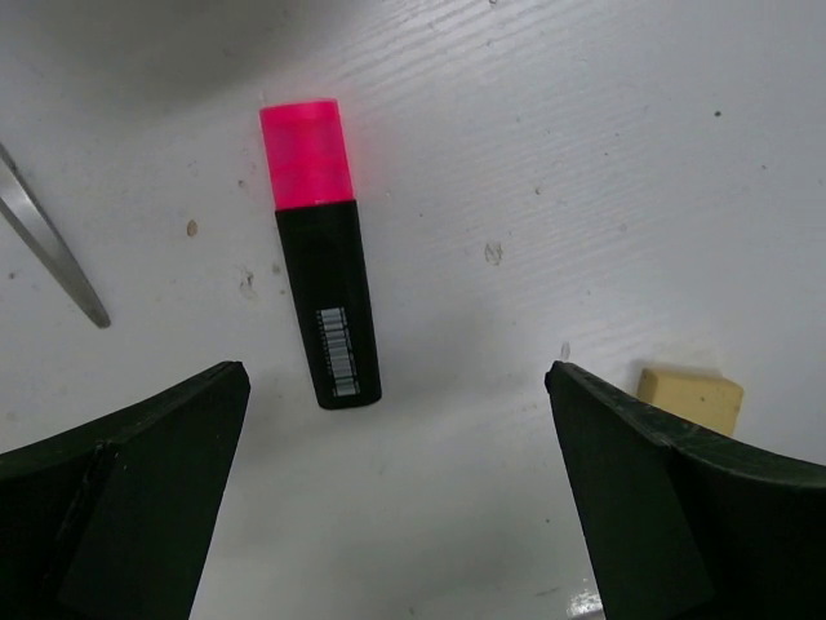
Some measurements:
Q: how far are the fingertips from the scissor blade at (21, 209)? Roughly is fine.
15 cm.
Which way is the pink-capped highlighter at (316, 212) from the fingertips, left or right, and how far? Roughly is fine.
Left 3 cm.
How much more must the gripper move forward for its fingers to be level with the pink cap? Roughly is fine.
6 cm.
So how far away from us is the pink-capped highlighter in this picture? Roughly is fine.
16 cm.
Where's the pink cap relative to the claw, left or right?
Left.
